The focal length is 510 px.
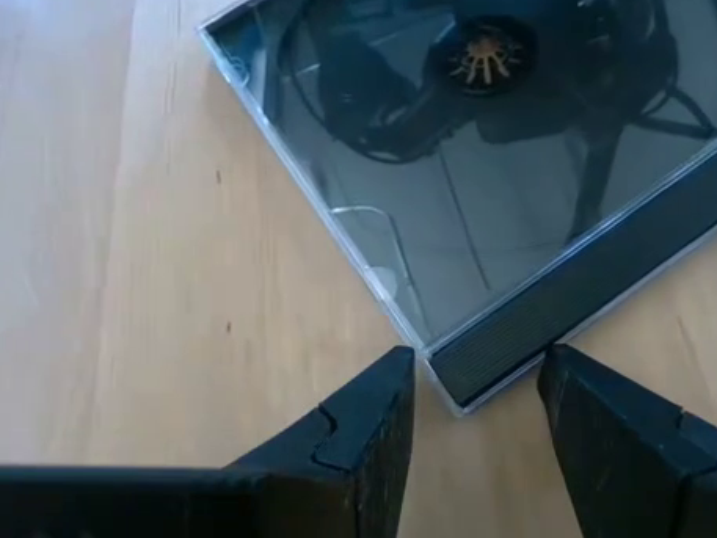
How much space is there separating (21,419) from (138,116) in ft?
0.312

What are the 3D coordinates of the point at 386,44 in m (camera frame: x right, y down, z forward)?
(0.008, -0.065, 0.147)

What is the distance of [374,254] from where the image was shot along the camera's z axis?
12.4 centimetres

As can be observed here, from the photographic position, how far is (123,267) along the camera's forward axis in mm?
150

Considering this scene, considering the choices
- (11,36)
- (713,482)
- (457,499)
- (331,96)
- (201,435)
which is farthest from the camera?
(11,36)

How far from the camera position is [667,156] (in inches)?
4.44

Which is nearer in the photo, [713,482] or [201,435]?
[713,482]

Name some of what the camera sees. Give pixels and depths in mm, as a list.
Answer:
- grey case [542, 162]: 121 mm

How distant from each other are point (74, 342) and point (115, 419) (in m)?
0.027

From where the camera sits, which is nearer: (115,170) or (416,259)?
(416,259)

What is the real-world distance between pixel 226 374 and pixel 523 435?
0.071 m

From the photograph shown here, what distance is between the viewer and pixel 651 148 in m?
0.115

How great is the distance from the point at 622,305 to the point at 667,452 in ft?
0.178

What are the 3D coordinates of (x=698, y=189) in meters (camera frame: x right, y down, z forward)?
(0.078, -0.018, 0.107)

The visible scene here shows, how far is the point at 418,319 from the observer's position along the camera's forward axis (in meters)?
0.115

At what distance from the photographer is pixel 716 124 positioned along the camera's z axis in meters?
0.112

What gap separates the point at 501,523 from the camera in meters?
0.098

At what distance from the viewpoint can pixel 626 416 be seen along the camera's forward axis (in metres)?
0.066
